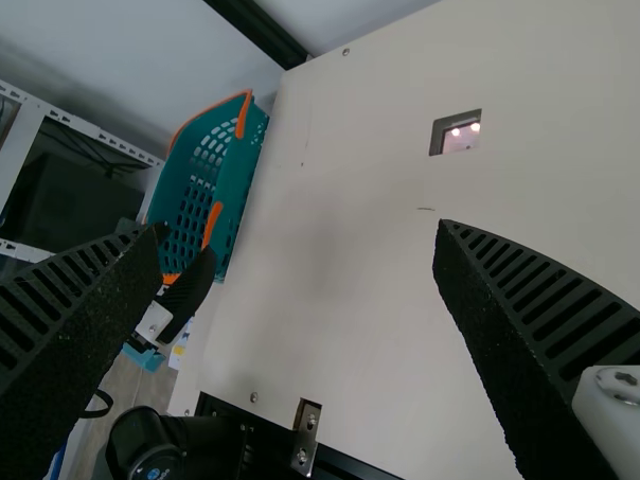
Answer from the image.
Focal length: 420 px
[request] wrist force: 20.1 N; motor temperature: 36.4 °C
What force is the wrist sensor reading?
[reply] The wrist sensor is reading 20.1 N.
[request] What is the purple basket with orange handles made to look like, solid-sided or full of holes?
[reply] It's full of holes, but it's teal, not purple
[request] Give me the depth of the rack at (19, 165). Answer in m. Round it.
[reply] 1.05
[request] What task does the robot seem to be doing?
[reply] It's unclear, but the open gripper is over a mostly bare pale work surface, perhaps before picking something up or after putting it down.
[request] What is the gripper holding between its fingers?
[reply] Nothing, it's empty
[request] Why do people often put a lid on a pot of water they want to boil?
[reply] The lid keeps heat in, so the water boils sooner.
